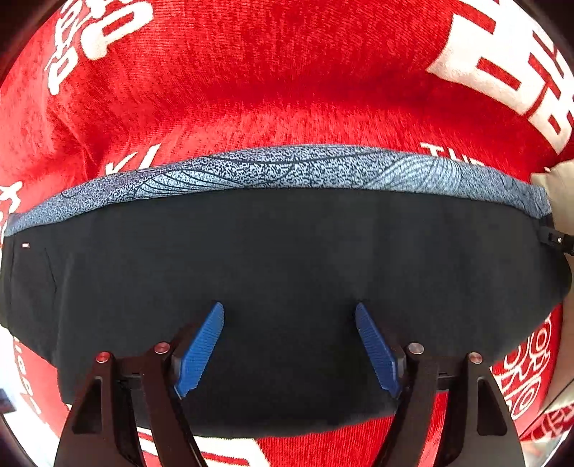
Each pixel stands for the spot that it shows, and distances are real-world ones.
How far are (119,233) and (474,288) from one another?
26.9 centimetres

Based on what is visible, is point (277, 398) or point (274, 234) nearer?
point (277, 398)

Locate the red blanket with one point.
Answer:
(287, 89)

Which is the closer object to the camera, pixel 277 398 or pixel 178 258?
pixel 277 398

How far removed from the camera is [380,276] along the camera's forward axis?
0.12 meters

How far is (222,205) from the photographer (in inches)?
5.59

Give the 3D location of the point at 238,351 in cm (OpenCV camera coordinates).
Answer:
(-2.8, 5.9, 11.0)

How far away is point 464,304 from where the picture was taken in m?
0.11

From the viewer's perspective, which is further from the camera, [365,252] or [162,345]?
[365,252]

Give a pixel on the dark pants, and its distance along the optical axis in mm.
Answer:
(287, 272), 125 mm

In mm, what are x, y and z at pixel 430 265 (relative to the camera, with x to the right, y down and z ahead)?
(89, 13, 119)

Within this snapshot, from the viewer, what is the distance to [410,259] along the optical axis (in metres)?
0.12

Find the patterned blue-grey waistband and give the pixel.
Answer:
(294, 168)

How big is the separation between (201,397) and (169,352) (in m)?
0.06

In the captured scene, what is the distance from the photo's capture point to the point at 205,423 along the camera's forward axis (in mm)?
94

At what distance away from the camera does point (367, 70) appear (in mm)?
103

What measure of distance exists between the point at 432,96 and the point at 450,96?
17mm

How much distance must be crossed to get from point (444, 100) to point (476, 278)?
5.43 inches

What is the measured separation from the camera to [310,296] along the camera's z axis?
11.9cm

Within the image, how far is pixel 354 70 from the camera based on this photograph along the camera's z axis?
0.10 metres
